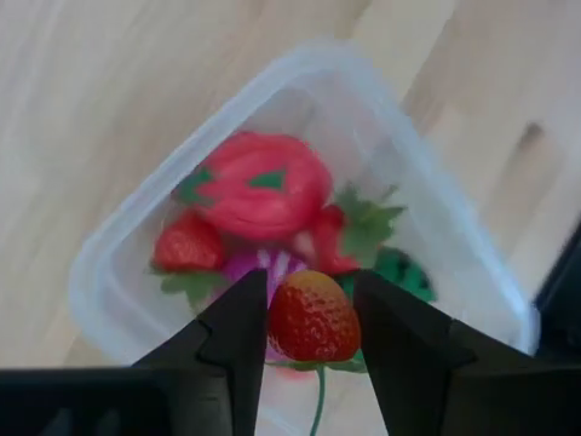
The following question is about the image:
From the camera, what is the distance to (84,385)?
0.034m

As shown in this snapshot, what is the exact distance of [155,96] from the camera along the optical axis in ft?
0.623

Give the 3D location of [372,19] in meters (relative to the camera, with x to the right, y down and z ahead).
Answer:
(0.046, -0.112, 0.223)

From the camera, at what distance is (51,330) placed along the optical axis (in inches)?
7.48

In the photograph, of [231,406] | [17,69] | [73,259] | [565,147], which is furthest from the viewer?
[565,147]

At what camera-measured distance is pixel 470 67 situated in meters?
0.251

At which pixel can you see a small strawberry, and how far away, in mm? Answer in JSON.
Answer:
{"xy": [311, 317], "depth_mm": 108}

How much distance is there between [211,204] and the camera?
17.3 cm

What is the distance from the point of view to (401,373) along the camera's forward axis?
75 mm

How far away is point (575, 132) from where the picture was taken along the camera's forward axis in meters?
0.293

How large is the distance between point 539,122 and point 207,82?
23.1 cm

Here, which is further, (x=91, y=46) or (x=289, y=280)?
(x=91, y=46)

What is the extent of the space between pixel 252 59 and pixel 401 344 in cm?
17.2

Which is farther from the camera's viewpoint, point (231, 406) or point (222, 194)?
point (222, 194)

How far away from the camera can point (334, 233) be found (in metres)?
0.175

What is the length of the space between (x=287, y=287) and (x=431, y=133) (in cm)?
17.8

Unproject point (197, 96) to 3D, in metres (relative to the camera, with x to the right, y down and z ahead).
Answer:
(-0.047, -0.061, 0.197)

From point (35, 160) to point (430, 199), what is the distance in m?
0.178
